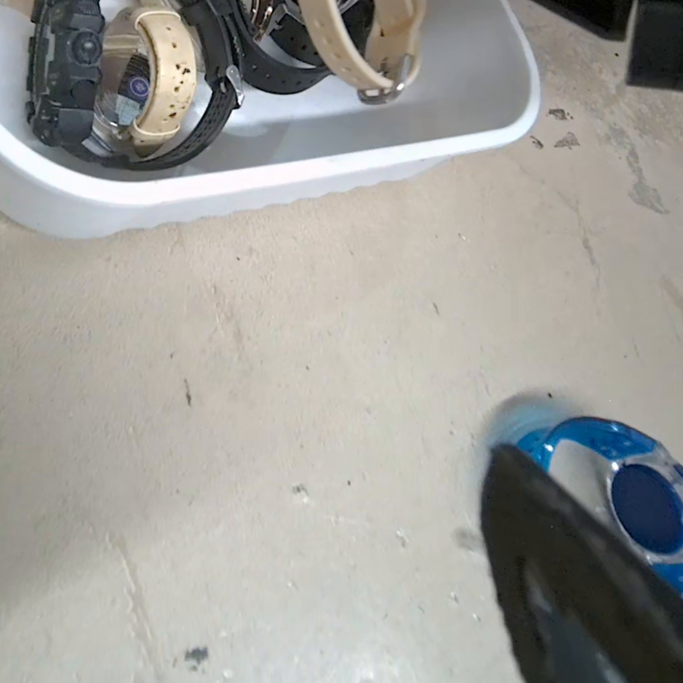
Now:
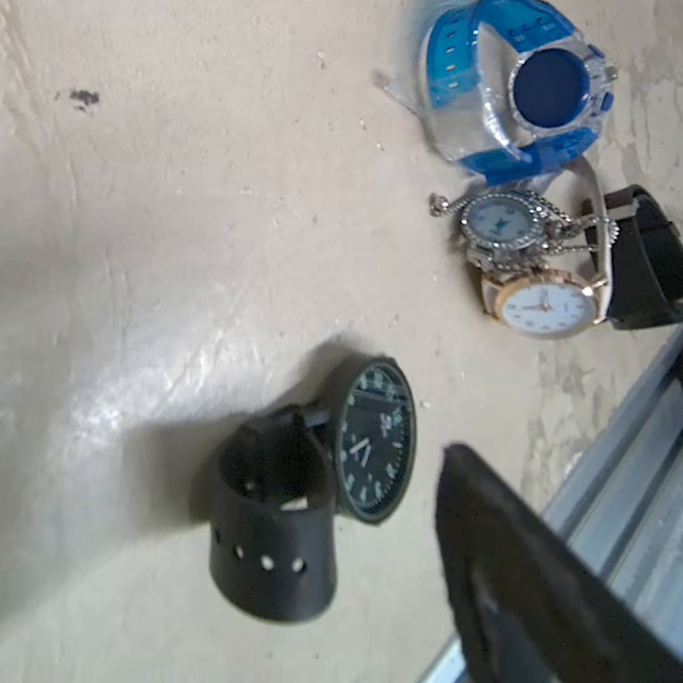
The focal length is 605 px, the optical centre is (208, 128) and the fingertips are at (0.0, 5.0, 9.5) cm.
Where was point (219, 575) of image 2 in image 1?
out of view
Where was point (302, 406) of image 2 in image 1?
out of view
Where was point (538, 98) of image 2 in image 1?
[640, 516]
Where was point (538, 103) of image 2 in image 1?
[642, 522]
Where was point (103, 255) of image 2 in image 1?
out of view
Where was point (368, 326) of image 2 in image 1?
out of view
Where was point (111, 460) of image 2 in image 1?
out of view
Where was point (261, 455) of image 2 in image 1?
out of view
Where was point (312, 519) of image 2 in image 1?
out of view
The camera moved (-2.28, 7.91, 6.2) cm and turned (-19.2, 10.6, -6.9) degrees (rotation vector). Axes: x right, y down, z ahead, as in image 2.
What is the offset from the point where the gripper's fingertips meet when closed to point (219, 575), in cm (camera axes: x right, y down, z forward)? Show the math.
Same point in image 1: out of view, so can't triangulate
Depth ≈ 12.2 cm
Right of the camera ≈ 0.3 cm
Down from the camera ≈ 8.5 cm
Offset = (right, down, depth) − fingertips = (0.3, 8.5, 12.2) − (0.0, 5.0, 9.5) = (0.3, 3.5, 2.7) cm
Between the fingers? no
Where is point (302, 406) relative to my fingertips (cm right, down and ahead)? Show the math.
Same point in image 1: out of view, so can't triangulate
Depth ≈ 15.6 cm
Right of the camera ≈ 2.4 cm
Down from the camera ≈ 6.7 cm
Offset = (right, down, depth) − fingertips = (2.4, 6.7, 15.6) − (0.0, 5.0, 9.5) = (2.4, 1.7, 6.1) cm
Between the fingers? no
